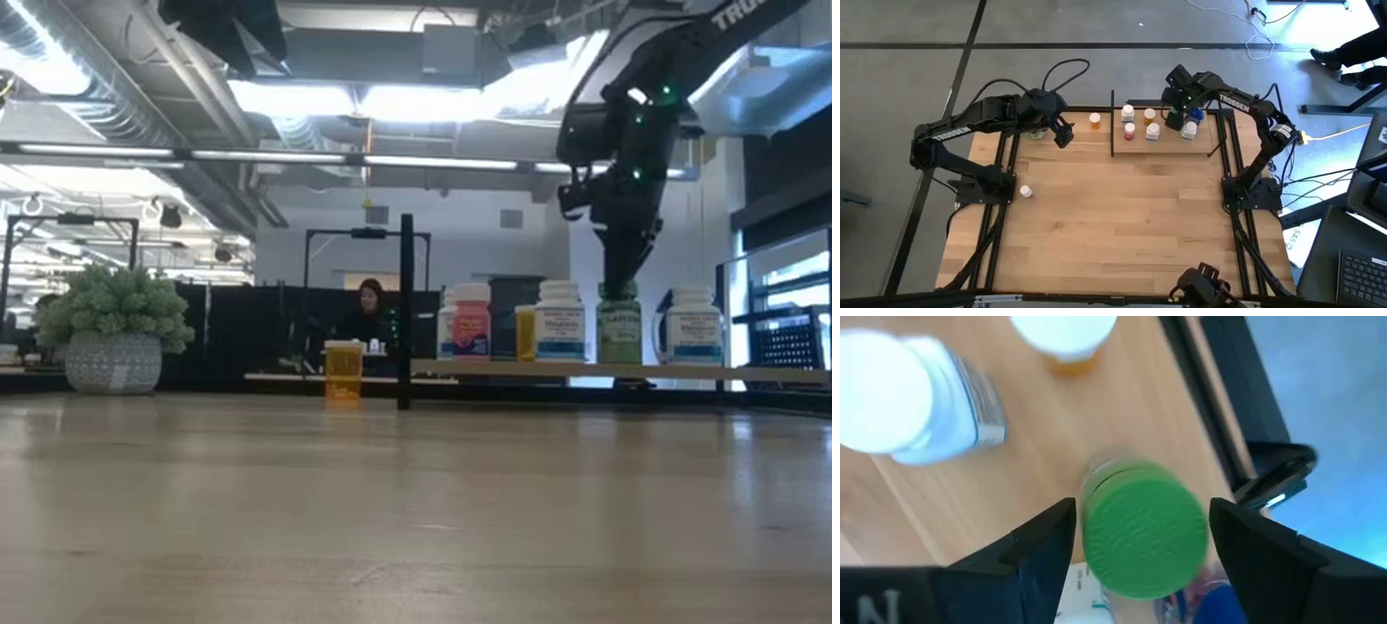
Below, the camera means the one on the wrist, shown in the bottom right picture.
Q1. Is the separation between the green-capped bottle @ (x=1140, y=526) and the tool tip below 3.7cm? Answer in JSON.
A1. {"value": true}

